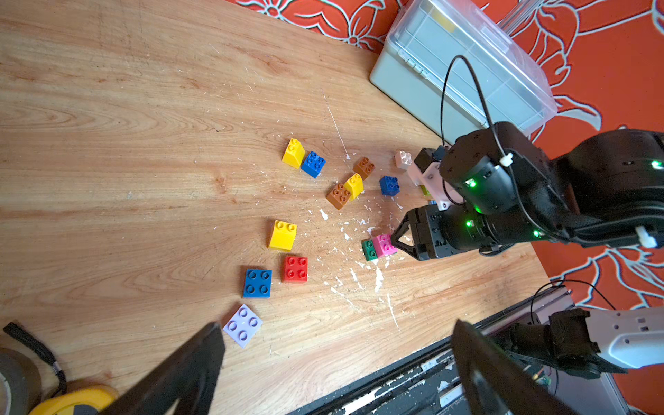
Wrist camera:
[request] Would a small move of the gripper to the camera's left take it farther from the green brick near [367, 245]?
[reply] yes
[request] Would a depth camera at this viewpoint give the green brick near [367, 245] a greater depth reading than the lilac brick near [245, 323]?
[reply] yes
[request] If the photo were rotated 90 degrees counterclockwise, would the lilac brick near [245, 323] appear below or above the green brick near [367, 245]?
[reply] below
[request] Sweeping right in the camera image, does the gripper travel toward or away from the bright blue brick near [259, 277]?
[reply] away from
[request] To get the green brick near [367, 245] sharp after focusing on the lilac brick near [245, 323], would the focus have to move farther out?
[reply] yes
